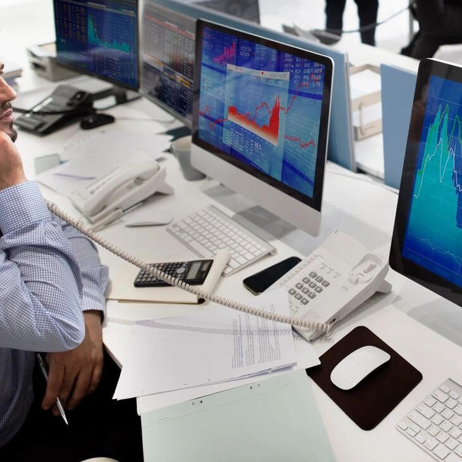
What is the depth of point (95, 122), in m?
2.28
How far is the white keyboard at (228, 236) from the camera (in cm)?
158.8
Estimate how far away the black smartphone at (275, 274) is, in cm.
144.2
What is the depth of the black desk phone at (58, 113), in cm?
232.0
